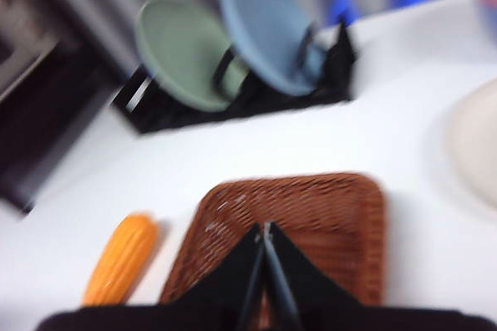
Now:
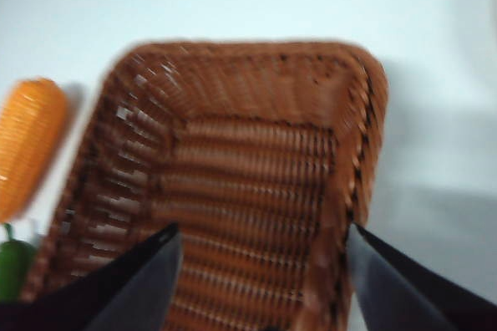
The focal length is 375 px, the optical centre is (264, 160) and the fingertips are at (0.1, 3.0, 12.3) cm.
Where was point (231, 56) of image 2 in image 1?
[284, 185]
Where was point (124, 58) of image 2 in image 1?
[214, 190]
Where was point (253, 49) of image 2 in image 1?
[298, 179]
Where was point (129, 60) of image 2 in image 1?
[217, 191]
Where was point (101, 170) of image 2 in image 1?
[194, 266]
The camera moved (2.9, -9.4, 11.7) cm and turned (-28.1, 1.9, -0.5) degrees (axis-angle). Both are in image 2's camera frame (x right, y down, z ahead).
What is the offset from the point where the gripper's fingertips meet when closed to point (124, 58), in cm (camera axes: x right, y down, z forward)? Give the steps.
Same point in image 1: (214, 190)
Lens distortion: small
Without the rotation = (214, 190) rotated by (28.1, -1.9, 0.5) degrees = (197, -4)
Parallax in x = 197 - 124 = 73 px
Pixels from centre = 197 - 264 = -67 px
Depth = (focal length · move right - pixels from centre · move ahead) / parallax = (375 · 2.9 - (-67) · 11.7) / 73 = (1087.5 - (-783.9)) / 73 = 1871.4 / 73 = 25.6 cm
Right of the camera = (x - centre x) · depth / focal length = (124 - 264) · 25.6 / 375 = -9.6 cm
Down from the camera = (y - centre y) · depth / focal length = (58 - 160) · 25.6 / 375 = -7.0 cm
From the fingertips = (right, down, depth) - fingertips = (-9.6, -7.0, 25.6) - (0.1, 3.0, 12.3) = (-9.7, -10.0, 13.3) cm
Between the fingers? no
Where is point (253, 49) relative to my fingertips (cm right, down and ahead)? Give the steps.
Same point in image 1: (298, 179)
Lens distortion: small
Without the rotation = (298, 179) rotated by (28.1, -1.9, 0.5) degrees = (289, -16)
Parallax in y = -16 - 49 = -65 px
Pixels from centre = -16 - 160 = -176 px
Depth = (focal length · move down - pixels from centre · move ahead) / parallax = (375 · (-9.4) - (-176) · 11.7) / (-65) = (-3525 - (-2059.2)) / (-65) = -1465.8 / (-65) = 22.6 cm
Right of the camera = (x - centre x) · depth / focal length = (253 - 264) · 22.6 / 375 = -0.7 cm
Down from the camera = (y - centre y) · depth / focal length = (49 - 160) · 22.6 / 375 = -6.7 cm
From the fingertips = (right, down, depth) - fingertips = (-0.7, -6.7, 22.6) - (0.1, 3.0, 12.3) = (-0.8, -9.7, 10.3) cm
Between the fingers? no
